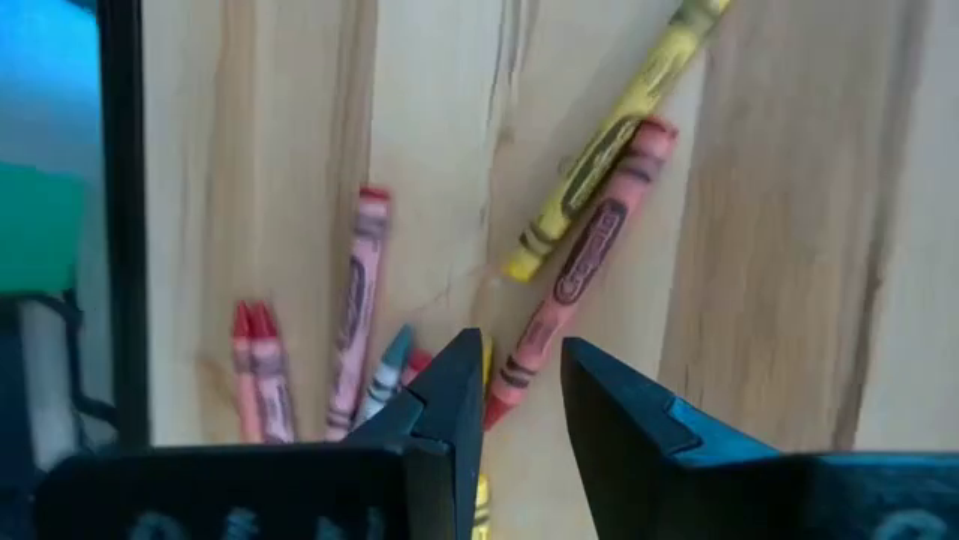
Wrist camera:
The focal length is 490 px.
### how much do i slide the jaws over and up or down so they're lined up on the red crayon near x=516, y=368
You'd go 2mm left and 17mm down.

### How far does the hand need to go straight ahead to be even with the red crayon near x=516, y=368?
Roughly 21mm ahead of the tips.

